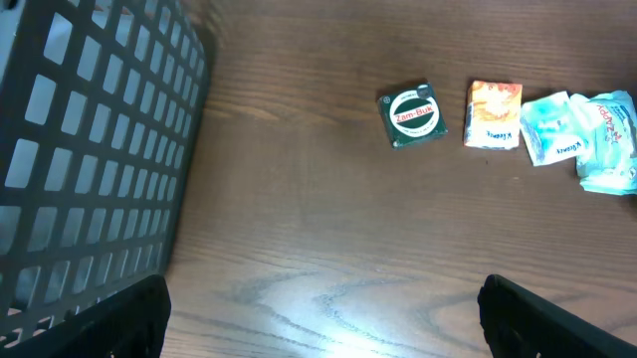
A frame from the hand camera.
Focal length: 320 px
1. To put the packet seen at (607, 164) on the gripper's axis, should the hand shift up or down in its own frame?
down
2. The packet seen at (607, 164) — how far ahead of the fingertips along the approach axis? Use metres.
about 0.243 m
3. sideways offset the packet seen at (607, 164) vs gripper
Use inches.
12.0 in right
